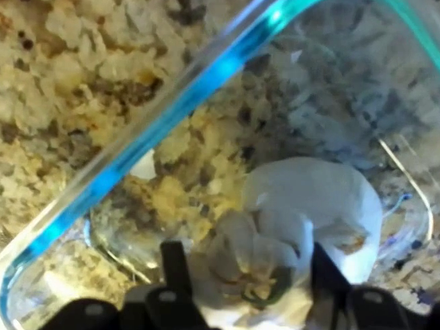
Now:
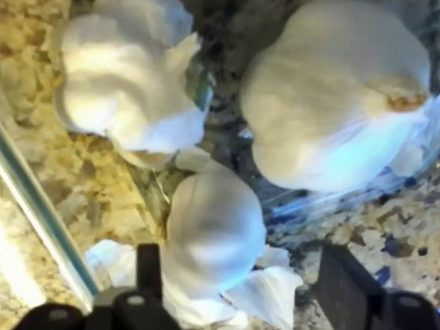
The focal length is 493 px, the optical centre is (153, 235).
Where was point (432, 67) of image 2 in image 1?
[390, 159]
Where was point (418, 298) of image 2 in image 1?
on the gripper
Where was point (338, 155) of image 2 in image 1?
hidden
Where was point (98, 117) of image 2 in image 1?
hidden
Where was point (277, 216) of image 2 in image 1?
hidden
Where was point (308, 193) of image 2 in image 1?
hidden
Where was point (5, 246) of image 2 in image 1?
out of view
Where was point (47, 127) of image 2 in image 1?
hidden
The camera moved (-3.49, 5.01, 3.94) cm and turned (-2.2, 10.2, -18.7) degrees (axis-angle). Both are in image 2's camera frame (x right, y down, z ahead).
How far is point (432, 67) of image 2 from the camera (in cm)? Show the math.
Match in image 1: (390, 159)
Lens distortion: small
Corrected for the turn = (390, 159) rotated by (2.2, -10.2, 18.7) degrees = (305, 207)
Parallax in y = 207 - 67 = 140 px
Pixels from centre = 207 - 235 = -28 px
Depth = (focal length * move down - pixels from centre * move ahead) / parallax = (493 * 5.01 - (-28) * 3.94) / 140 = (2469.93 - (-110.32)) / 140 = 2580.25 / 140 = 18.4 cm
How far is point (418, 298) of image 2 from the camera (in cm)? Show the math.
Match in image 1: it moves with the camera, so can't triangulate
Depth by eye: about 12.6 cm
